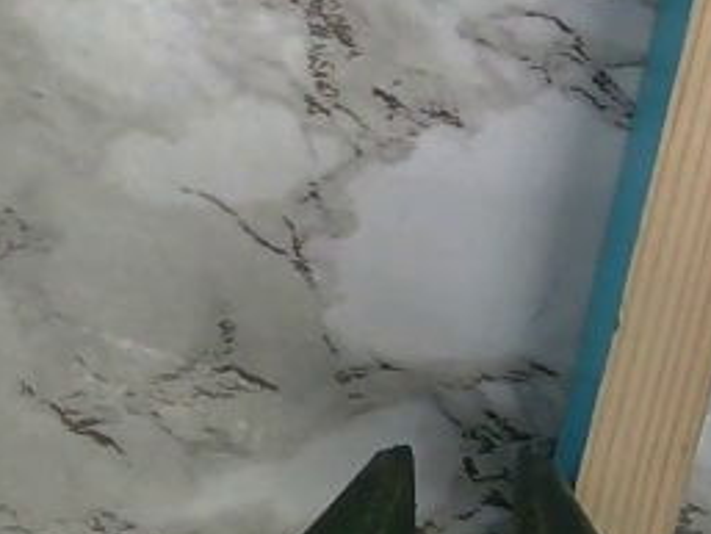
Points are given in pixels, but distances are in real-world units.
The distance of point <120, 488> from point <405, 148> is about 6.7 cm.
Point <521, 189> has a depth from the camera of 15.1 cm.
Point <521, 178> has a depth from the camera of 15.1 cm.
The distance from point <521, 178> to point <374, 311> is 2.8 cm.
